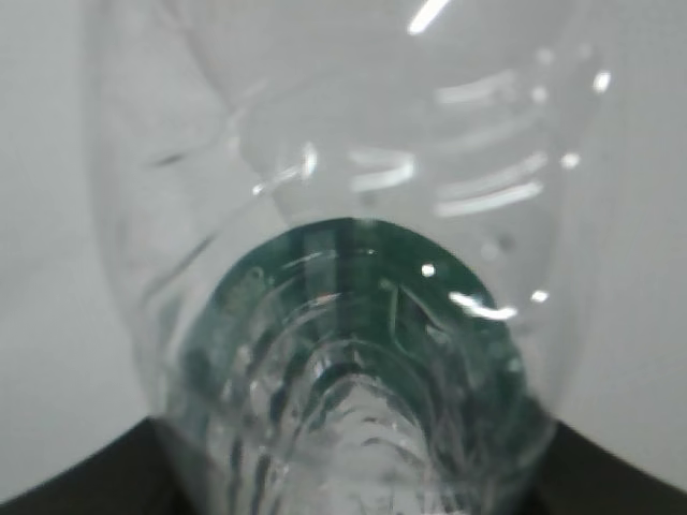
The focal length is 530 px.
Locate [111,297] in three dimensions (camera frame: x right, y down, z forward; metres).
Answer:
(-0.129, 0.033, 0.292)

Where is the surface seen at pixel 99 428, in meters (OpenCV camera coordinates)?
(-0.117, 0.090, 0.251)

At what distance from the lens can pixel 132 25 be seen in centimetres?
35.1

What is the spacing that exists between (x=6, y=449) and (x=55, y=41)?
0.254 metres

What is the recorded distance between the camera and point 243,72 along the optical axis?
0.354m

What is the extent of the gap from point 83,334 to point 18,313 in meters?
0.032

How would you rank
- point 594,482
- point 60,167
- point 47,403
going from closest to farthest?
point 594,482
point 47,403
point 60,167

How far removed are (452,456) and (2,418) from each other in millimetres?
201

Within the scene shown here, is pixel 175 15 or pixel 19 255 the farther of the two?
pixel 175 15

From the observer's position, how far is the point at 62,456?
0.231 metres

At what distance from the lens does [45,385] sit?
239 mm

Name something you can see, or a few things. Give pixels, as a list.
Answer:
- bottle (354,322)

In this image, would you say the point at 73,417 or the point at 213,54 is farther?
the point at 213,54

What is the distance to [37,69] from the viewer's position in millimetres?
319

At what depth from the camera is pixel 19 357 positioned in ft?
0.772

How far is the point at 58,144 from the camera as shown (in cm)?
30.9

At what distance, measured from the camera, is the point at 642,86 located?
0.348m

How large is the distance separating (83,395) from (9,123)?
151 mm
